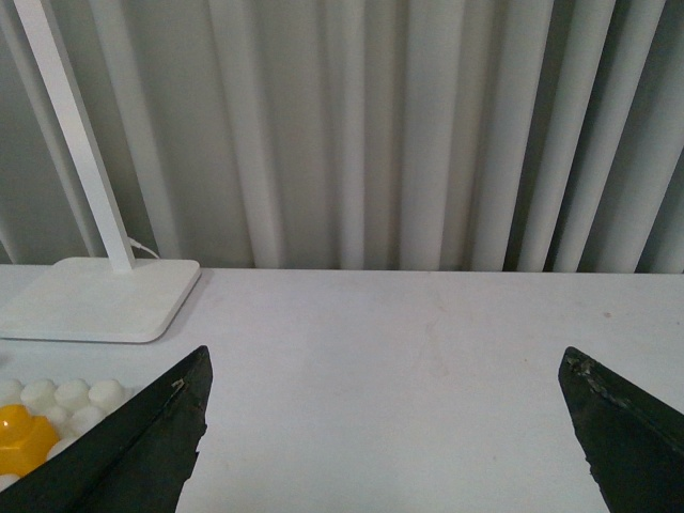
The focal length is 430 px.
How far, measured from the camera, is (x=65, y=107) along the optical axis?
1.495ft

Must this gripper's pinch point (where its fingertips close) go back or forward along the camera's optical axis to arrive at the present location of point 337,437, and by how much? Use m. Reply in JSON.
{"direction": "forward", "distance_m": 0.267}

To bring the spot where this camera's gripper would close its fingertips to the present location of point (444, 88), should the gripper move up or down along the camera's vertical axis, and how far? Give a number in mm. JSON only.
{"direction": "up", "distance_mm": 228}

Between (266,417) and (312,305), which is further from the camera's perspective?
(312,305)

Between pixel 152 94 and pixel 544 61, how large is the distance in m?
0.494

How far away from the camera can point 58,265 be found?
60.0 centimetres

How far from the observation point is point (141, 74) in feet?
1.765

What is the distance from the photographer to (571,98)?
49.9 centimetres

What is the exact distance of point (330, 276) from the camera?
605 mm

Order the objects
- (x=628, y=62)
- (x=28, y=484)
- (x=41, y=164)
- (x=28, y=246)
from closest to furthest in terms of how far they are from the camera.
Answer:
(x=28, y=484) → (x=628, y=62) → (x=41, y=164) → (x=28, y=246)

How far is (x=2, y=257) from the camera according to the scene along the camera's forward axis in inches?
27.44

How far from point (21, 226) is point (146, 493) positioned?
77.5 cm

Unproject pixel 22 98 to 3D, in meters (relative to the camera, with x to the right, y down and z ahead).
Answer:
(-0.426, -0.217, 0.562)

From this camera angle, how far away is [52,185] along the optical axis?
2.063 ft

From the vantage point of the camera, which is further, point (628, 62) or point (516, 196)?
point (516, 196)

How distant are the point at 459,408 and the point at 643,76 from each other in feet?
1.476

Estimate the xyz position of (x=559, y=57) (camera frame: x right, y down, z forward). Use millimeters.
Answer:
(256, -241, 497)

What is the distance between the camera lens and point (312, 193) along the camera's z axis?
2.046 ft

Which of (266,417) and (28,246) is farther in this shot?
(28,246)

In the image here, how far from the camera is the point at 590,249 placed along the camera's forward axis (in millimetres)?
628

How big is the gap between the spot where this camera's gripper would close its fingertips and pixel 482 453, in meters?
0.304

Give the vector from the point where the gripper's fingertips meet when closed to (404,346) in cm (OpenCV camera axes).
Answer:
(6.0, 7.1, 36.8)

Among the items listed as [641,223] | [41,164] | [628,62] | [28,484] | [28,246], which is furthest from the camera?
[28,246]

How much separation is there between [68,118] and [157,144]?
0.128m

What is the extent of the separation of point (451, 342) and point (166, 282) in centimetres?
36.8

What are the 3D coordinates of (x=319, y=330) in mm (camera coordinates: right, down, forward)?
(-27, 80, 496)

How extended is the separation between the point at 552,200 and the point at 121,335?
0.558m
